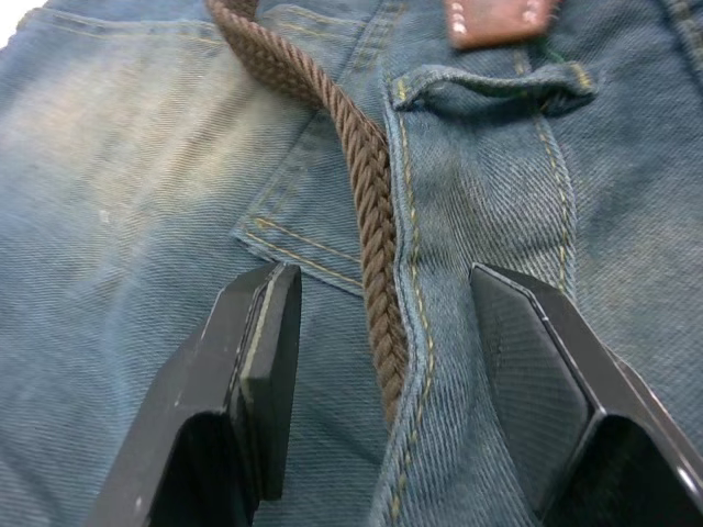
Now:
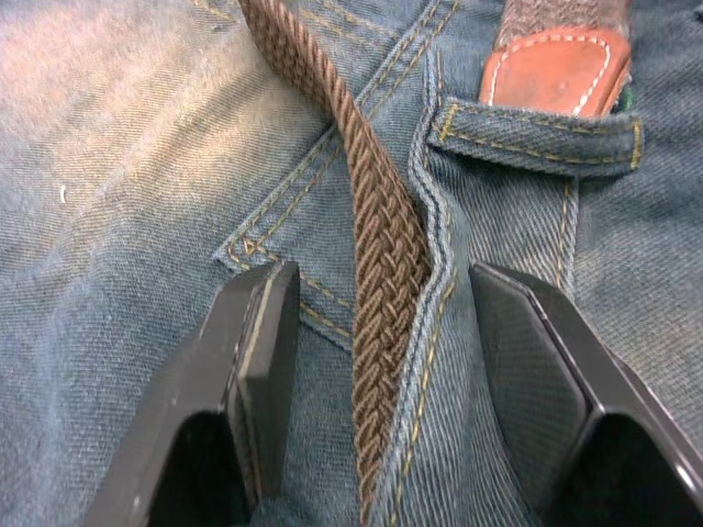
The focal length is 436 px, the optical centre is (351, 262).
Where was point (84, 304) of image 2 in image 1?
[133, 294]
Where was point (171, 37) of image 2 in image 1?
[174, 70]
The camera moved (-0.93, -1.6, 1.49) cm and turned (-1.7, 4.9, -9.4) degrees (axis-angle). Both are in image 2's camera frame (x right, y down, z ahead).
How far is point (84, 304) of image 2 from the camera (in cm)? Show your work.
In image 1: (133, 294)
Lens distortion: small
Without the rotation = (133, 294) rotated by (1.7, -4.9, 9.4) degrees = (83, 241)
Parallax in y = 241 - 304 = -63 px
Pixels from centre = 241 - 262 = -21 px
Depth = (focal length · move down - pixels from centre · move ahead) / parallax = (436 · (-1.6) - (-21) · 1.49) / (-63) = (-697.6 - (-31.29)) / (-63) = -666.31 / (-63) = 10.6 cm
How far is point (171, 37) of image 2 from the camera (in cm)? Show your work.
In image 1: (174, 70)
Lens distortion: small
Without the rotation = (174, 70) rotated by (1.7, -4.9, 9.4) degrees = (163, 16)
Parallax in y = 16 - 37 = -21 px
Pixels from centre = 16 - 262 = -246 px
Depth = (focal length · move down - pixels from centre · move ahead) / parallax = (436 · (-1.6) - (-246) · 1.49) / (-21) = (-697.6 - (-366.54)) / (-21) = -331.06 / (-21) = 15.8 cm
